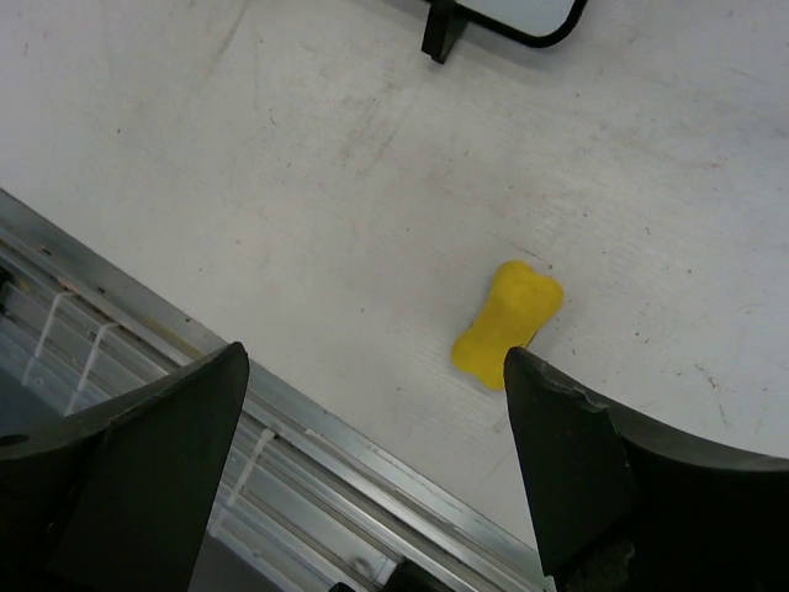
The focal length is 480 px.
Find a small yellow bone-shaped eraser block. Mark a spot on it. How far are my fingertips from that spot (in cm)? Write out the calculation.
Where the fingertips would meet: pixel (374, 357), depth ≈ 14.9 cm
Small yellow bone-shaped eraser block: pixel (524, 299), depth ≈ 27.2 cm
Ahead = object depth - fingertip depth = 27.2 - 14.9 = 12.3 cm
Right of the fingertips ≈ 7.9 cm
Down from the fingertips ≈ -1.9 cm
Total distance = √(ahead² + right² + down²) = √(12.3² + 7.9² + (-1.9)²) = 14.7 cm
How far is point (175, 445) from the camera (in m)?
0.103
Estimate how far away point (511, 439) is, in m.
0.296
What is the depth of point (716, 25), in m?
0.253
